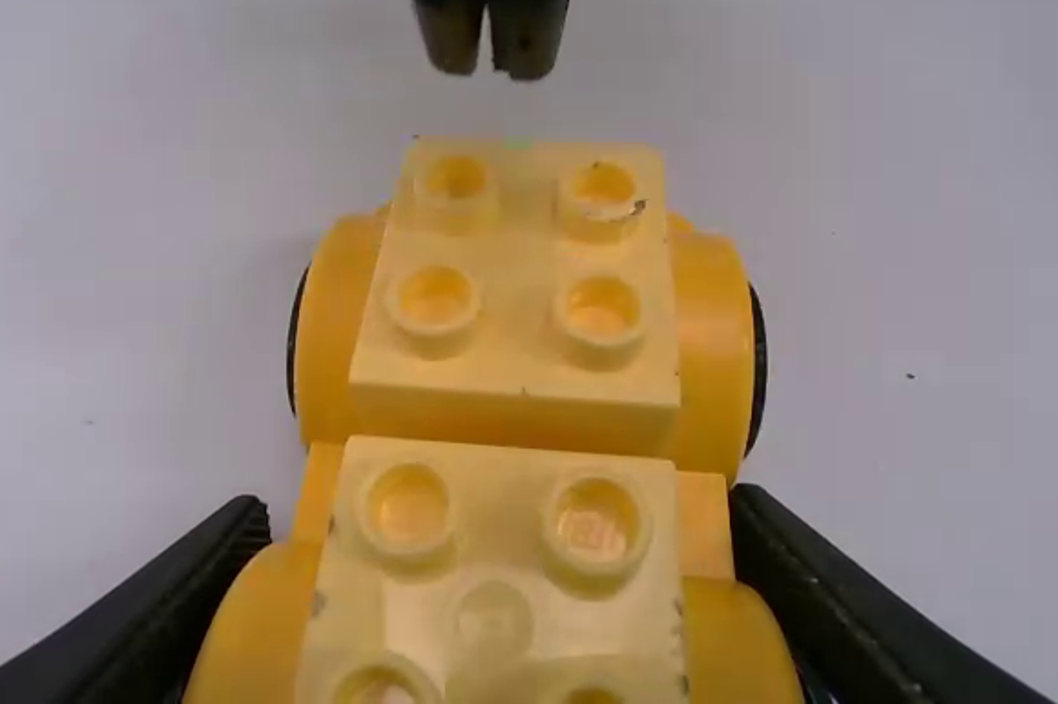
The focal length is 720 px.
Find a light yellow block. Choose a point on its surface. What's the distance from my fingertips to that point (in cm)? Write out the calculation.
Where the fingertips would meet: at (493, 531), depth ≈ 9.5 cm
Light yellow block: at (493, 575), depth ≈ 6.2 cm
Forward = object depth − fingertip depth = 6.2 − 9.5 = -3.3 cm
Right of the fingertips ≈ 0.0 cm
Down from the fingertips ≈ -0.8 cm
Distance = √(forward² + right² + down²) = √((-3.3)² + 0.0² + (-0.8)²) = 3.4 cm
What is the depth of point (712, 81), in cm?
15.3
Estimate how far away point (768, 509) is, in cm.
8.3
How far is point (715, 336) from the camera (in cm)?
8.4
